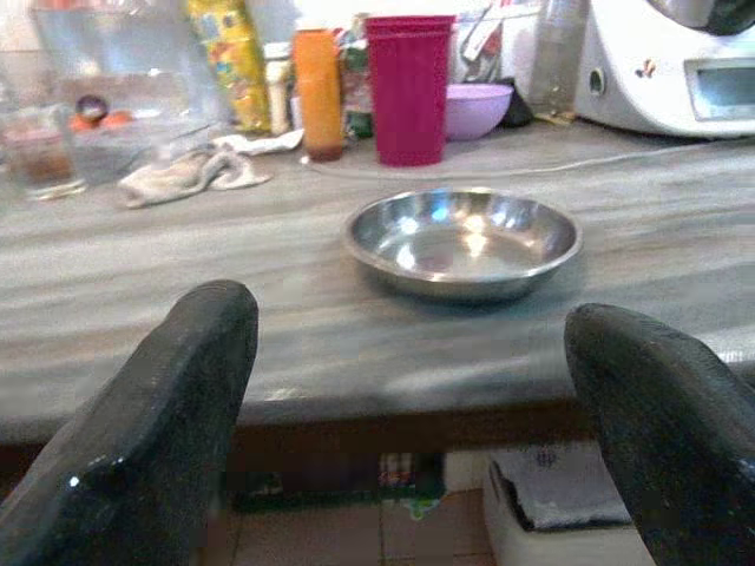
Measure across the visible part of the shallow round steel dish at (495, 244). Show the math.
Physical size ≈ 14.5 cm
Endpoints: (345, 244), (582, 244)
Size in pixels = 582 - 345 = 237 px
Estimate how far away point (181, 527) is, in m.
0.068
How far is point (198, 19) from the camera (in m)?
0.681
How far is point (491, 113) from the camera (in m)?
0.643
